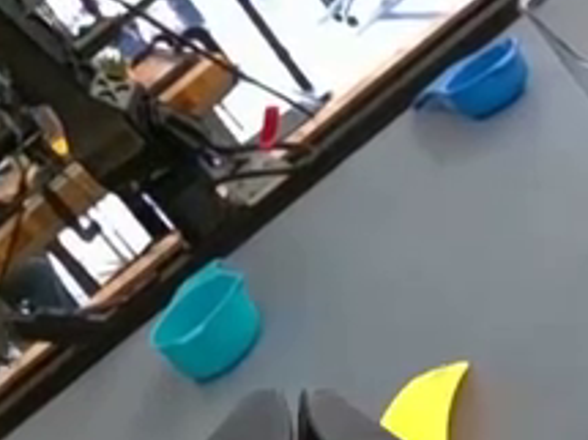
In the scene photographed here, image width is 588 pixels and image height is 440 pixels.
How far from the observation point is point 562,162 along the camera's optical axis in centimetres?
50.2

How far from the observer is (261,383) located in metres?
0.51

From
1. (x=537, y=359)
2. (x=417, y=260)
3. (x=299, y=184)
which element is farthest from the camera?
(x=299, y=184)

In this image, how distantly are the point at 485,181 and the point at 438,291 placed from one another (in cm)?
10.0

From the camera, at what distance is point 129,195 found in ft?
2.44

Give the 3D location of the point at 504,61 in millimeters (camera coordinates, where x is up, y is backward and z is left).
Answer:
(100, -600, -133)

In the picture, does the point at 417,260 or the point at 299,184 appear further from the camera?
the point at 299,184

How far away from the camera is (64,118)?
689 mm

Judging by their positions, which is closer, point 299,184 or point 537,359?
point 537,359

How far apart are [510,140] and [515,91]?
0.06 meters

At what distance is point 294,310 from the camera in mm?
561

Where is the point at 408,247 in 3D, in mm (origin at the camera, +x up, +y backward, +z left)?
(-17, -534, -66)

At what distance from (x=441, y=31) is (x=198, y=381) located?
384 mm

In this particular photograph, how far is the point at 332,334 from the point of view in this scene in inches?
19.78

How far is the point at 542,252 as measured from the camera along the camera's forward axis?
17.24 inches

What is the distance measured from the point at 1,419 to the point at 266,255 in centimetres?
26.9

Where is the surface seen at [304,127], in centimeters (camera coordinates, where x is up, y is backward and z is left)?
(8.0, -80.1, -0.8)

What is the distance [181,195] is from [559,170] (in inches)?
12.93

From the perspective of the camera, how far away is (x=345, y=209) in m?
0.64

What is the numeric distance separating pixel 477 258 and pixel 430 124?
22.0 centimetres

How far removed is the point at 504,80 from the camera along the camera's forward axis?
60.5cm

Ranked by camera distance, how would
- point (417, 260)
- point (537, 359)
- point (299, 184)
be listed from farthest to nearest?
point (299, 184) > point (417, 260) > point (537, 359)
